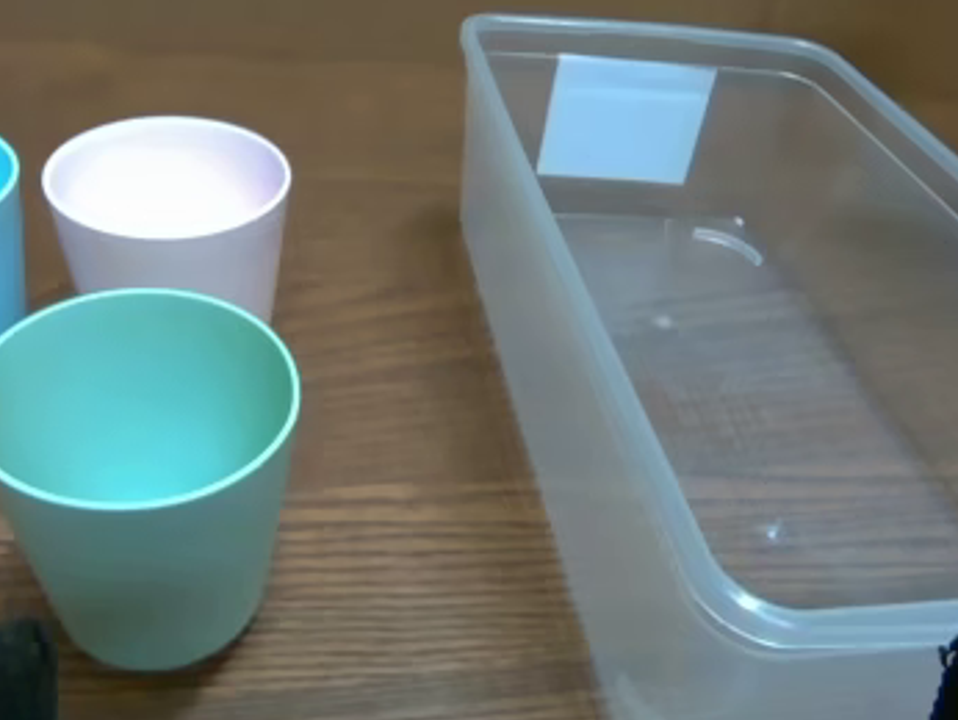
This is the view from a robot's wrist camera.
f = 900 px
**Which way is the container at column 787, row 311, left or right of the gripper jaws?**
right

**How far away from the viewer does the container at column 787, row 311 sit in cm? Just the number.**
43.5

